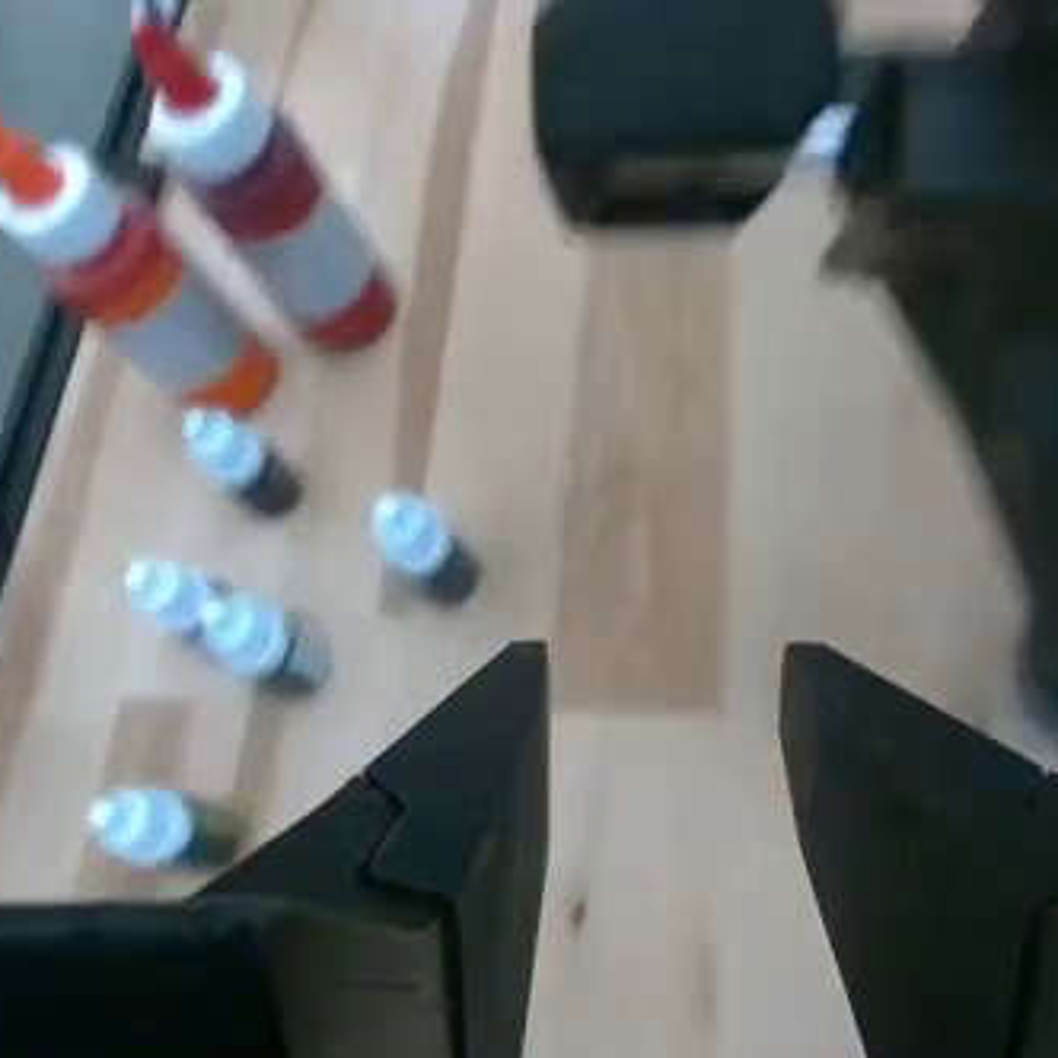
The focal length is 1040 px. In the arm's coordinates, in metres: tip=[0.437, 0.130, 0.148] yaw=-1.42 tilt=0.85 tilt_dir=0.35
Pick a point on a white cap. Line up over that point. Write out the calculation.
White cap: at (412, 533)
Where the gripper would land: (751, 876)
Gap right in the picture ≈ -0.076 m
Gap up in the picture ≈ 0.078 m
Picture right, in the arm's axes = (cos(yaw), sin(yaw)) = (cos(-1.42), sin(-1.42)) = (0.150, -0.989)
Picture up, in the arm's axes = (-sin(yaw), cos(yaw)) = (0.989, 0.150)
Move = gap right × picture right + gap up × picture up = -0.076 × (0.150, -0.989) + 0.078 × (0.989, 0.150) = (0.066, 0.087) m
Target = tip + move = (0.437, 0.130) + (0.066, 0.087) = (0.503, 0.217) m
Length of the move = √(0.066² + 0.087²) = 0.109 m
Lined up before moving (within 0.02 m)? 0.109 ≥ 0.02, so no
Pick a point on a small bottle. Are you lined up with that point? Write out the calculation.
Small bottle: at (234, 454)
Where the gripper would land: (751, 876)
Gap right in the picture ≈ -0.133 m
Gap up in the picture ≈ 0.110 m
Picture right, in the arm's axes = (cos(yaw), sin(yaw)) = (cos(-1.42), sin(-1.42)) = (0.150, -0.989)
Picture up, in the arm's axes = (-sin(yaw), cos(yaw)) = (0.989, 0.150)
Move = gap right × picture right + gap up × picture up = -0.133 × (0.150, -0.989) + 0.110 × (0.989, 0.150) = (0.089, 0.148) m
Target = tip + move = (0.437, 0.130) + (0.089, 0.148) = (0.526, 0.278) m
Length of the move = √(0.089² + 0.148²) = 0.173 m
Lined up (within 0.02 m)? 0.173 ≥ 0.02, so no
